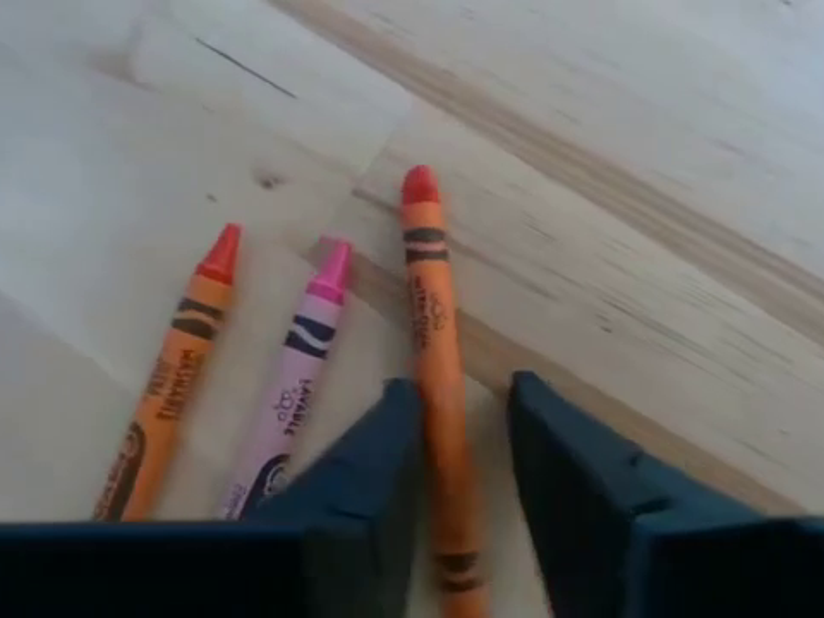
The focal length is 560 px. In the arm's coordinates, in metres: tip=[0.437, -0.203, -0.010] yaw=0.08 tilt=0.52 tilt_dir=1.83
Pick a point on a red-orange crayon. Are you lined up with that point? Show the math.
Red-orange crayon: pixel (431, 309)
Spot straight below the gripper: (475, 404)
Error right in the image ≈ -0.008 m
Error up in the image ≈ 0.016 m
Image right, in the arm's axes = (cos(yaw), sin(yaw)) = (cos(0.08), sin(0.08)) = (0.997, 0.080)
Image up, in the arm's axes = (-sin(yaw), cos(yaw)) = (-0.080, 0.997)
Move = error right × image right + error up × image up = -0.008 × (0.997, 0.080) + 0.016 × (-0.080, 0.997) = (-0.009, 0.015) m
New position = tip + move = (0.437, -0.203) + (-0.009, 0.015) = (0.428, -0.188) m
Length of the move = √((-0.009)² + 0.015²) = 0.017 m
Lined up (within 0.02 m)? 0.017 < 0.02, so yes
